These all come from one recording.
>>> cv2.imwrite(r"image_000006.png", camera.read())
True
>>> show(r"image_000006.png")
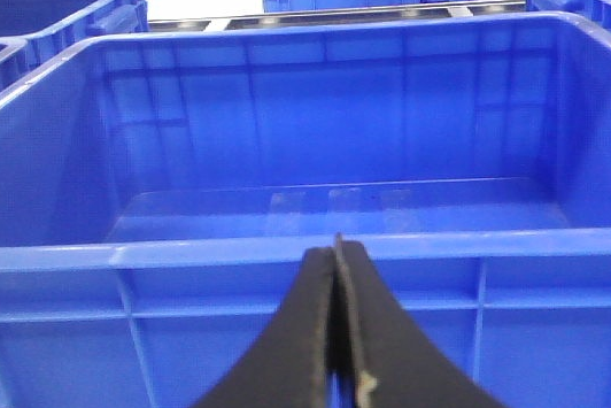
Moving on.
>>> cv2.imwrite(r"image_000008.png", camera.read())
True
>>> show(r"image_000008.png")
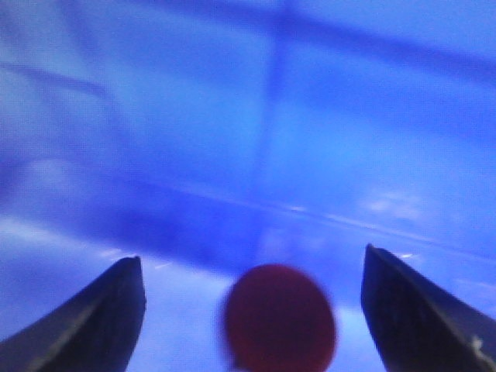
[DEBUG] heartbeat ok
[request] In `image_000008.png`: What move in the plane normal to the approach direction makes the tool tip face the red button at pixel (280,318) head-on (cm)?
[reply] 0.8 centimeters to the right / 1.4 centimeters down.
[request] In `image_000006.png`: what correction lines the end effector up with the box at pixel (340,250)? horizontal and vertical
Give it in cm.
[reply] 0.0 centimeters to the right / 1.1 centimeters up.
